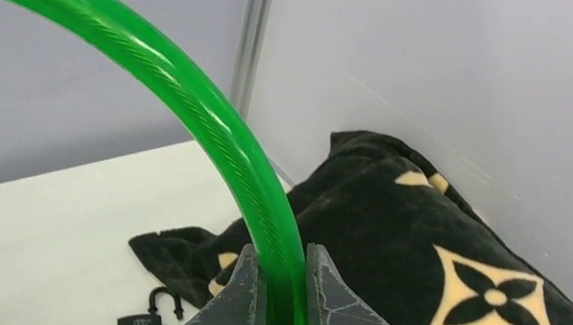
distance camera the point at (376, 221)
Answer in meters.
It's about 0.525 m away.
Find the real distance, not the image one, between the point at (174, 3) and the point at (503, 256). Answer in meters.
About 0.603 m, straight-line.
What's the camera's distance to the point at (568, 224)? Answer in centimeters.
Looks like 54.2 cm.
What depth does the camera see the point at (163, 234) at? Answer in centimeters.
69.0 cm or so.
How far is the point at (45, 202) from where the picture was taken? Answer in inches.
I'd say 27.6 in.
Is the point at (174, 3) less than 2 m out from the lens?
Yes.
